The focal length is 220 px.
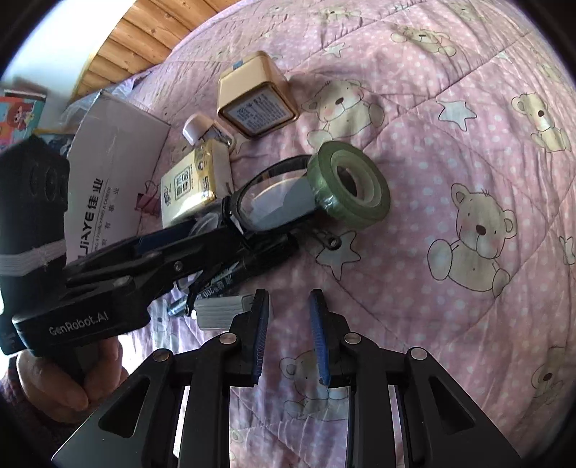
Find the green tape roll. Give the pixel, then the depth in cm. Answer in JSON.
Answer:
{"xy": [351, 180], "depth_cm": 10.7}

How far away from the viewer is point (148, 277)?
80 mm

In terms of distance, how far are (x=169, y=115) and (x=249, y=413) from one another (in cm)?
37.7

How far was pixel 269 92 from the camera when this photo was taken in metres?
0.124

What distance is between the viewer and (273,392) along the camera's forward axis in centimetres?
12.6

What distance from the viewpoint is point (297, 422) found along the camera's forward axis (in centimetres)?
11.5

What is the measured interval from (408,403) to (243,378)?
0.058 metres

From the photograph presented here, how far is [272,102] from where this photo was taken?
13.3 centimetres

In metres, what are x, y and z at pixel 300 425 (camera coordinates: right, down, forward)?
(0.010, 0.130, 0.113)

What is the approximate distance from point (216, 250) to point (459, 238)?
0.434 feet

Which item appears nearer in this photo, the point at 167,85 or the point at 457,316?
the point at 457,316

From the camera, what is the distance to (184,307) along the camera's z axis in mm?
150

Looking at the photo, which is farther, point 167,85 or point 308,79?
point 167,85

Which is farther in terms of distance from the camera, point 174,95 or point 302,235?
point 174,95

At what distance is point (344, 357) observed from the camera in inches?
2.84

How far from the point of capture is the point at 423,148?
105 millimetres

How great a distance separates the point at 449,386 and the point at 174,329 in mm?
214

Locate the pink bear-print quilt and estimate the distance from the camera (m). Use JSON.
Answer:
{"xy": [449, 125], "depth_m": 0.097}

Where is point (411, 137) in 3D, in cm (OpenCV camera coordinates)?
(7.6, -6.1, 10.9)
